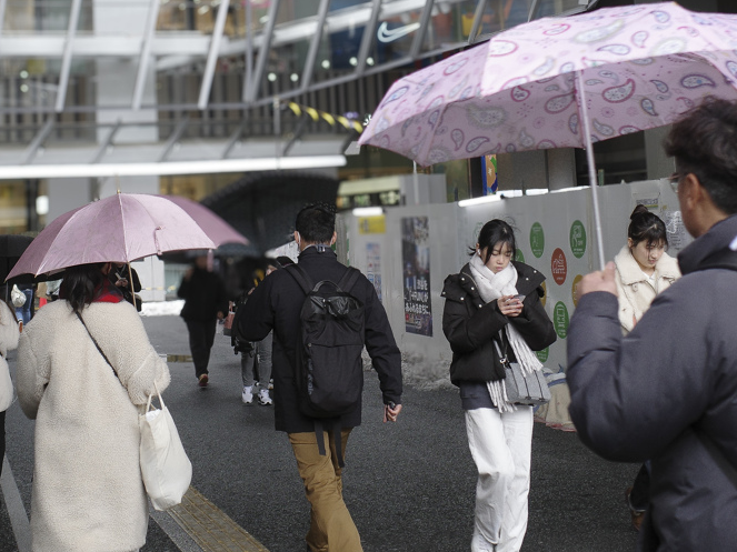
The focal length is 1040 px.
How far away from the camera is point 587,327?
2.20 m

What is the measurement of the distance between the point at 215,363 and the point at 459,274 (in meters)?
10.2

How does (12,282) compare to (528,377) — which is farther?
(12,282)

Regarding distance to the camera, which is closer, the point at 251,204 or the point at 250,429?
the point at 250,429

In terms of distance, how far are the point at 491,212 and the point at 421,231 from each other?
1.75 m

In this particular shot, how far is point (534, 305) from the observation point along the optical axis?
200 inches

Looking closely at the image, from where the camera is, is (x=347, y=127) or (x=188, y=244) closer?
(x=188, y=244)

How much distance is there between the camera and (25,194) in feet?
109

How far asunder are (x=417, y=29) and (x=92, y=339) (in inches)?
600

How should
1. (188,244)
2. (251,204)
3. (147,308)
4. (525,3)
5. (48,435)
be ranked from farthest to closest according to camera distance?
(251,204) → (147,308) → (525,3) → (188,244) → (48,435)

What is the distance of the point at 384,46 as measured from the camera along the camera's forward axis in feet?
65.5

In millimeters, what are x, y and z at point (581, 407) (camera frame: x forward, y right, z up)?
(2114, 429, -264)

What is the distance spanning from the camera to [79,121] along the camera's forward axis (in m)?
30.7

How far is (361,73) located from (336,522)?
17395 mm

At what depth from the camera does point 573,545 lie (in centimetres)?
546

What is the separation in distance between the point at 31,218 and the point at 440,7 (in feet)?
65.9

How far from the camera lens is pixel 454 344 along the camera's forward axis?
5072 millimetres

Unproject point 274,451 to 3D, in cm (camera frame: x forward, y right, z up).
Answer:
(825, -76, -140)

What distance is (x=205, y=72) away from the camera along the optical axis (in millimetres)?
30292

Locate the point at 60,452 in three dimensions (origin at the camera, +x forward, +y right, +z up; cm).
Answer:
(400, -121, -69)

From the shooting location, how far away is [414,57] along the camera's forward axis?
1839 centimetres

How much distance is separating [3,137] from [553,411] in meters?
26.0

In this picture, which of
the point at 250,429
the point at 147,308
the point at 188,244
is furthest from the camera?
the point at 147,308
